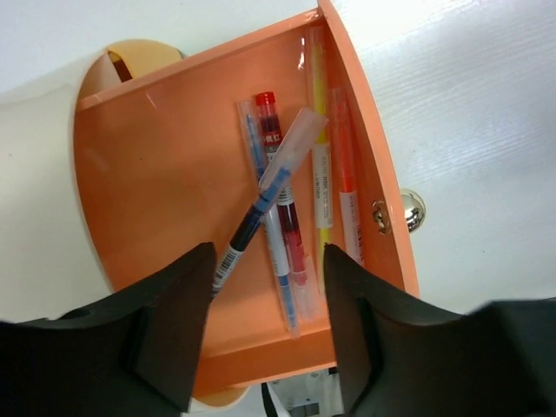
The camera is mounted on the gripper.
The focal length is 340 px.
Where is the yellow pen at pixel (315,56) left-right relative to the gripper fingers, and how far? 2.3 cm to the right
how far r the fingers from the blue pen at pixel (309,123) ~6.3 cm
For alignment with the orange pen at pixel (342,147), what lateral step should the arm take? 3.8 cm to the right
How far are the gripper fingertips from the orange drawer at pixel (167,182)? ~7.1 cm
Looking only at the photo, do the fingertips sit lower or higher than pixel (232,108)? lower
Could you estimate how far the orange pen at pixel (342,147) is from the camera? ~17.2 cm
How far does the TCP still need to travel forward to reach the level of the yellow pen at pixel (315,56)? ~6.9 cm
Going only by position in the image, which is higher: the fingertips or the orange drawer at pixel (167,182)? the orange drawer at pixel (167,182)
